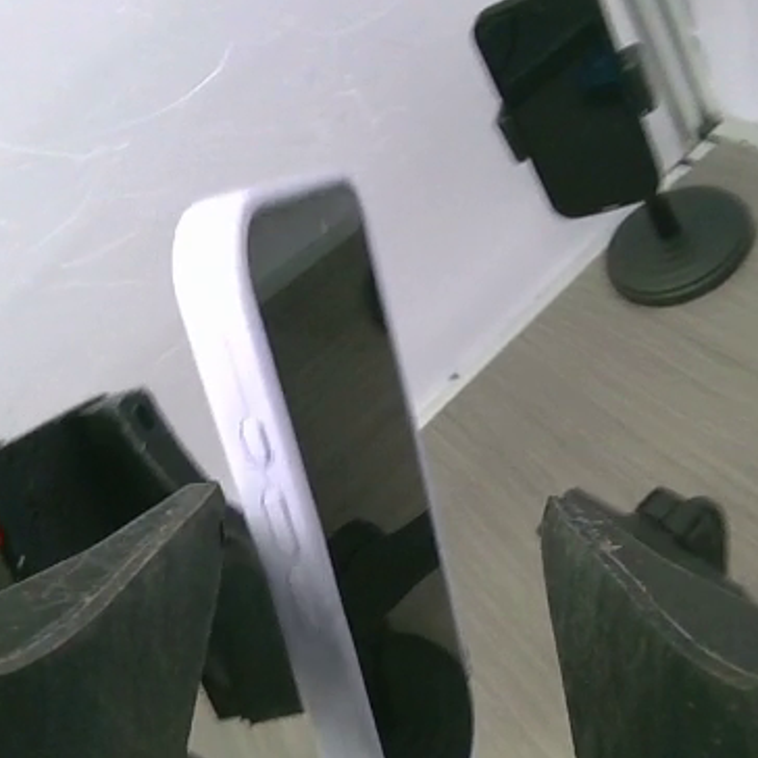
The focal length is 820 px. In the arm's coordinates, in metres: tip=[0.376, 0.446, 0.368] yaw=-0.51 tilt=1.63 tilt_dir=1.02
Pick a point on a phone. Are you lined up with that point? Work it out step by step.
Phone: at (319, 542)
Going straight down, the gripper lands at: (379, 513)
Error right in the picture ~ -0.003 m
Error up in the picture ~ -0.013 m
Picture right, in the arm's axes = (cos(yaw), sin(yaw)) = (cos(-0.51), sin(-0.51)) = (0.873, -0.488)
Picture up, in the arm's axes = (-sin(yaw), cos(yaw)) = (0.488, 0.873)
Move = error right * picture right + error up * picture up = -0.003 * (0.873, -0.488) + (-0.013) * (0.488, 0.873) = (-0.009, -0.010) m
Goal = tip + move = (0.376, 0.446) + (-0.009, -0.010) = (0.367, 0.436) m
Length of the move = sqrt((-0.009)**2 + (-0.010)**2) = 0.013 m
Lined up (within 0.02 m)? 0.013 < 0.02, so yes
